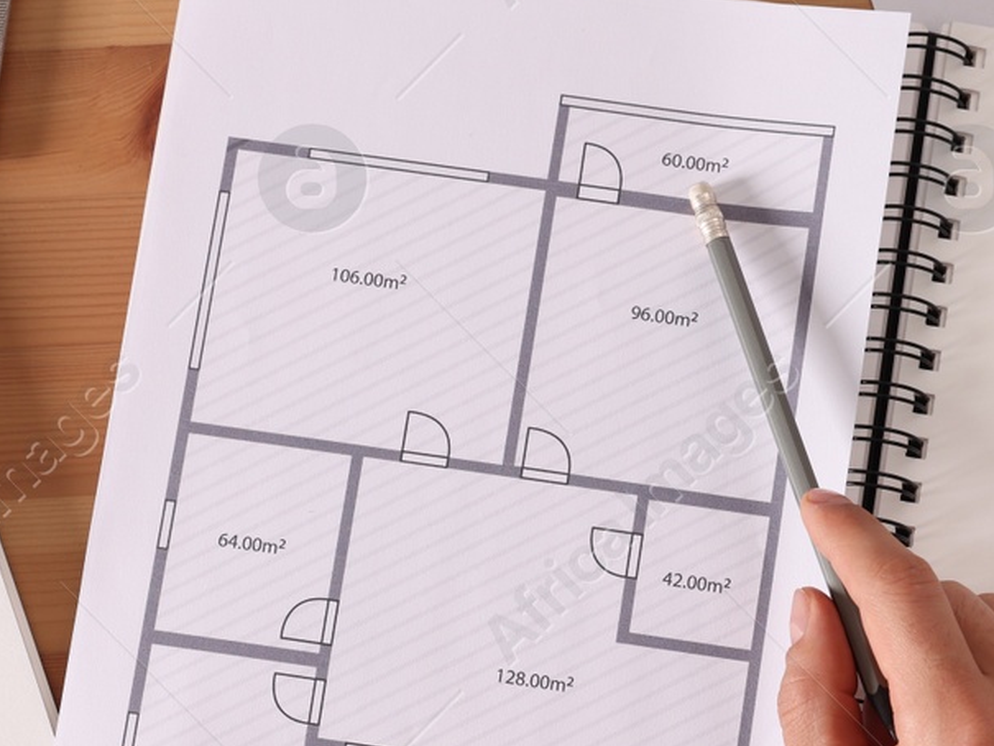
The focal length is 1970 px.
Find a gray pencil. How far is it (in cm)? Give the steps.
Pixel: (782, 429)
Edges: (699, 183), (892, 735)
Apparent size = √((892 - 699)² + (735 - 183)²) = 585 px
Actual size ≈ 16.6 cm
Depth = focal length × actual size / apparent size = 1970 × 16.6 / 585 = 55.9 cm
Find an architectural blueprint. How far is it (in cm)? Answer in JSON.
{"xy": [457, 446], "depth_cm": 57.4}
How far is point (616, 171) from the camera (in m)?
0.58
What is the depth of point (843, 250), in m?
0.58
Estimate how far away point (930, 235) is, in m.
0.58
